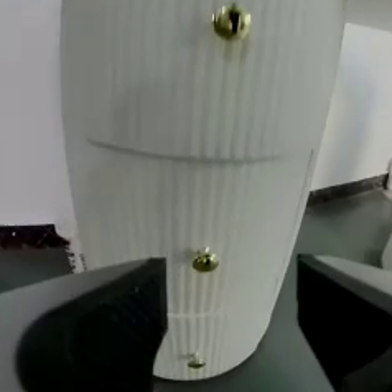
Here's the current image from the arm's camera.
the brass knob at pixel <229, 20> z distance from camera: 12.9 centimetres.
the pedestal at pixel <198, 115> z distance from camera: 17.5 centimetres.
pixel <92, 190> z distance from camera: 25.6 centimetres.
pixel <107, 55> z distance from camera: 16.5 centimetres.
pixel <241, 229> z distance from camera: 25.2 centimetres.
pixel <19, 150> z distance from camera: 55.3 centimetres.
